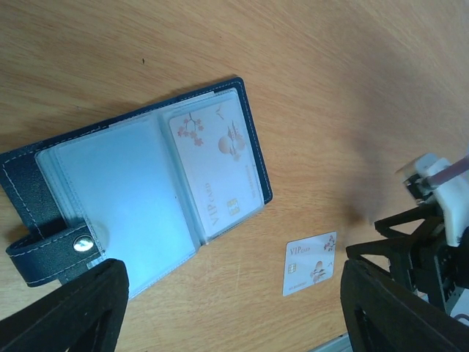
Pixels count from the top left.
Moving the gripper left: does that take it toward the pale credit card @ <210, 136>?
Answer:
yes
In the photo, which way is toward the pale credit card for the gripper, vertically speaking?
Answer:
up
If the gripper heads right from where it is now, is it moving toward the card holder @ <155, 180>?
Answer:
no
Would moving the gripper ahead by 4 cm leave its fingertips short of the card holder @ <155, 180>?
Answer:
yes
